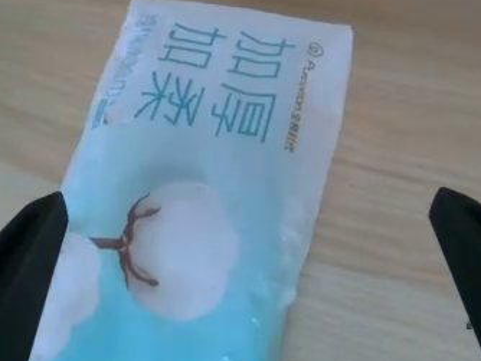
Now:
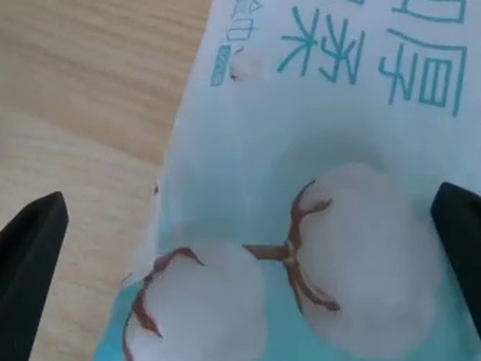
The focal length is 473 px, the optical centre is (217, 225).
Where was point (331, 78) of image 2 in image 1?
[173, 121]
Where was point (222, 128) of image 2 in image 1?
[93, 157]
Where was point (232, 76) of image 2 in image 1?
[105, 122]
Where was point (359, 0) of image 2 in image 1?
[203, 65]
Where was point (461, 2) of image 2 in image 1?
[277, 64]
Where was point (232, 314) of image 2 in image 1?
[76, 287]
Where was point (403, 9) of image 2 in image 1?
[235, 70]
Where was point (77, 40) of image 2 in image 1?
[28, 97]
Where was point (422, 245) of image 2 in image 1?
[224, 239]
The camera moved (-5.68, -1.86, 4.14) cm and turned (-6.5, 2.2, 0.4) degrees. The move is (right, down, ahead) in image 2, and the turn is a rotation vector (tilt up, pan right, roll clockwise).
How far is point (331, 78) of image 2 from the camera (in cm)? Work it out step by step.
Same point in image 1: (173, 121)
Lens distortion: small
Corrected for the turn = (173, 121) rotated by (6.5, -2.2, -0.4) degrees = (152, 63)
Parallax in x = 152 - 331 = -179 px
Pixels from centre = 152 - 217 = -65 px
Depth = (focal length · move right - pixels from centre · move ahead) / parallax = (473 · (-5.68) - (-65) · 4.14) / (-179) = (-2686.64 - (-269.1)) / (-179) = -2417.54 / (-179) = 13.5 cm
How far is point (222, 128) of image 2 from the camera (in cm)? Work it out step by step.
Same point in image 1: (93, 157)
Lens distortion: small
Corrected for the turn = (93, 157) rotated by (6.5, -2.2, -0.4) degrees = (70, 101)
Parallax in x = 70 - 222 = -152 px
Pixels from centre = 70 - 217 = -147 px
Depth = (focal length · move right - pixels from centre · move ahead) / parallax = (473 · (-5.68) - (-147) · 4.14) / (-152) = (-2686.64 - (-608.58)) / (-152) = -2078.06 / (-152) = 13.7 cm
